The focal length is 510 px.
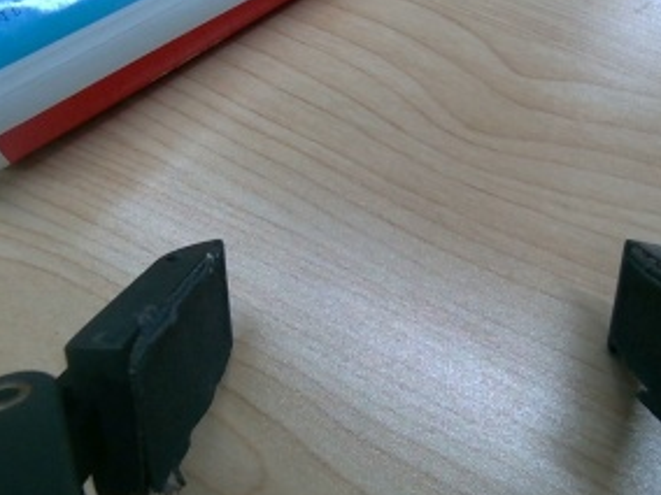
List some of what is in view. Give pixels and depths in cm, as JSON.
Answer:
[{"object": "toothpaste tube", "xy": [57, 33], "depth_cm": 11.5}]

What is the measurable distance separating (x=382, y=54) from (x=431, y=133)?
32mm

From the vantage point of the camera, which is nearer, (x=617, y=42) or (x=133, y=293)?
(x=133, y=293)

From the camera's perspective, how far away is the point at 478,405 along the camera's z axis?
0.317 feet

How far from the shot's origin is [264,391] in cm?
10.2

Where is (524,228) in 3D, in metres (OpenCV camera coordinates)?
(0.045, -0.004, 0.113)

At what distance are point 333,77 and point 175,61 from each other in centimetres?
4.2

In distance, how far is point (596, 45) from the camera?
13.9 centimetres

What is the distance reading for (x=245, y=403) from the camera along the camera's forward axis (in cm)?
10.1

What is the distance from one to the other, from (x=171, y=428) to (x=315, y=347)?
0.138 feet

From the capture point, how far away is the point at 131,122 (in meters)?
0.138

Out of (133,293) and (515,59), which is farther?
(515,59)

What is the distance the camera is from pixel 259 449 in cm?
9.7

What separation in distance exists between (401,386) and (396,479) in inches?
0.66

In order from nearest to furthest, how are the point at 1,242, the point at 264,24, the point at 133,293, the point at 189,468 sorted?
the point at 133,293, the point at 189,468, the point at 1,242, the point at 264,24

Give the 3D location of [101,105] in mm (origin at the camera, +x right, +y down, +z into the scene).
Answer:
(-56, -35, 130)

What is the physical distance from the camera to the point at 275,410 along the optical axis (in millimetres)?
100

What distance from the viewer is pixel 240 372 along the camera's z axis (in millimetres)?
104
